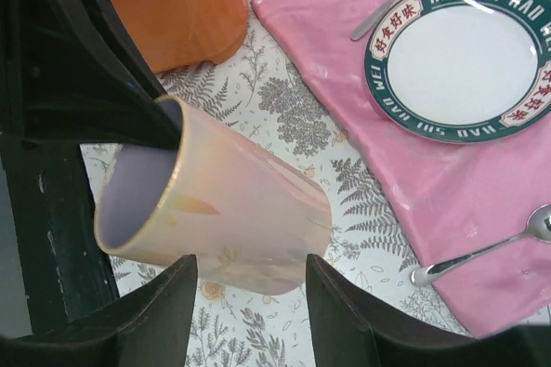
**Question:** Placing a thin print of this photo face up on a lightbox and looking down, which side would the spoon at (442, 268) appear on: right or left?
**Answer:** Right.

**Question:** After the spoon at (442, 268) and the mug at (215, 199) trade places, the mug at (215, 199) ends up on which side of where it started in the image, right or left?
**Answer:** Right.

